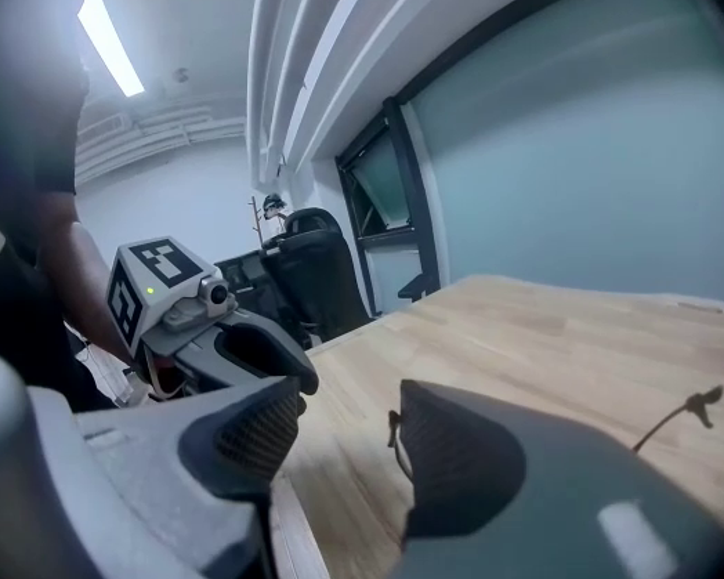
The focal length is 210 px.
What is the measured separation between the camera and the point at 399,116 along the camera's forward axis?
1083 mm

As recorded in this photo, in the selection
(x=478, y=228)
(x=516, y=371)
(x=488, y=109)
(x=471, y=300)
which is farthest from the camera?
(x=478, y=228)

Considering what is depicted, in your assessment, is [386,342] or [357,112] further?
[357,112]

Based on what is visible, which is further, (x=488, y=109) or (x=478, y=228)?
(x=478, y=228)

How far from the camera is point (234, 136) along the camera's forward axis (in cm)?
207.8

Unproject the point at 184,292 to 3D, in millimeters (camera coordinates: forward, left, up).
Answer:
(139, 146, -4)

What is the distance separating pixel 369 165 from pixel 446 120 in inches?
36.05

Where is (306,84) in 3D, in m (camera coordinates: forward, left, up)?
(1.057, 0.371, 1.436)

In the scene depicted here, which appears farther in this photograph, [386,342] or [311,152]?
[311,152]

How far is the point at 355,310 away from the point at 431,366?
1.230ft

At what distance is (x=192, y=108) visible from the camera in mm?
1535

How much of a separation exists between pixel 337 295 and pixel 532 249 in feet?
2.984

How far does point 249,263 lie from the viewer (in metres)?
0.896

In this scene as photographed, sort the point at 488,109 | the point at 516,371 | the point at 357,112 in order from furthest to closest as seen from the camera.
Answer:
the point at 357,112, the point at 488,109, the point at 516,371

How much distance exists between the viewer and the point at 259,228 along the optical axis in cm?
220.8

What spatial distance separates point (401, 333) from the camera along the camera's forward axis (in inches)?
18.75

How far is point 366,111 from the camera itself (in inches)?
45.35

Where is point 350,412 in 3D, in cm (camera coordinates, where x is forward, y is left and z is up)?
(28.3, 1.5, -18.0)

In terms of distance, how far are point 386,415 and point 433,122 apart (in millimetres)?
1402

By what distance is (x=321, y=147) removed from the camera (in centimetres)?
156.2

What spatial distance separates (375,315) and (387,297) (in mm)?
338

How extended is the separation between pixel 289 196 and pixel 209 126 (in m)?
1.393

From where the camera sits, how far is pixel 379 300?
227.2 centimetres
